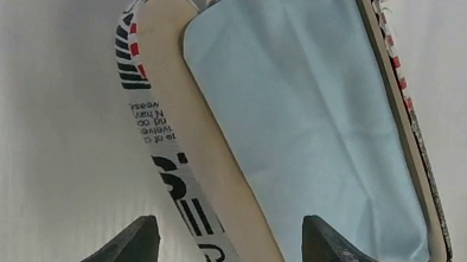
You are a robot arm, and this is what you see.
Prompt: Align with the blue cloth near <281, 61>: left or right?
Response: Easy: right.

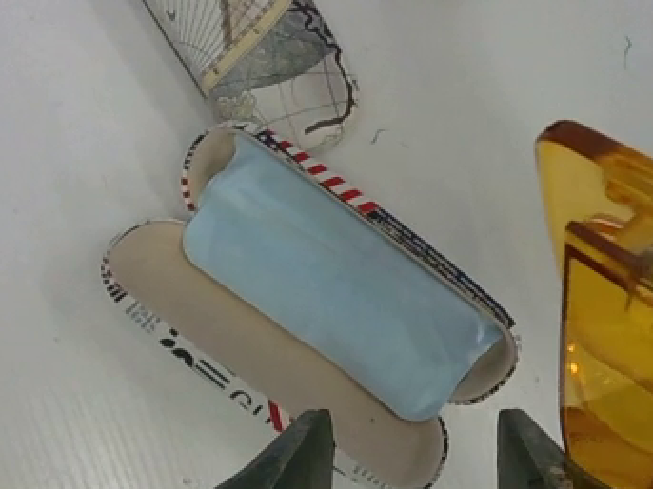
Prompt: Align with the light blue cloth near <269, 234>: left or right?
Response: Easy: left.

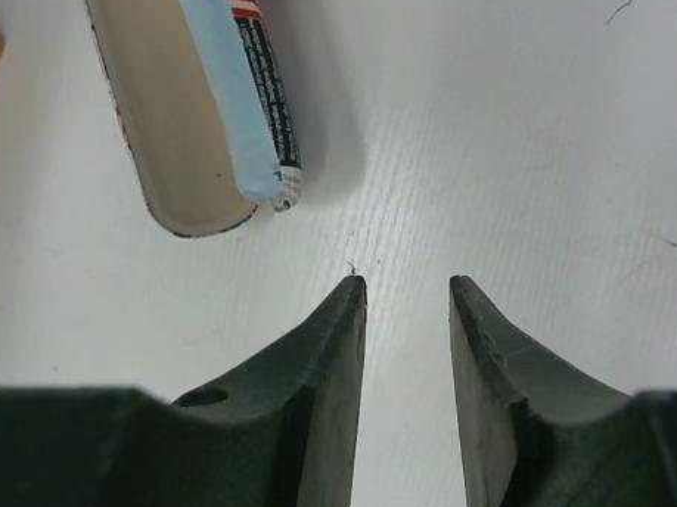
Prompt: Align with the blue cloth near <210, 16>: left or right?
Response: Easy: left.

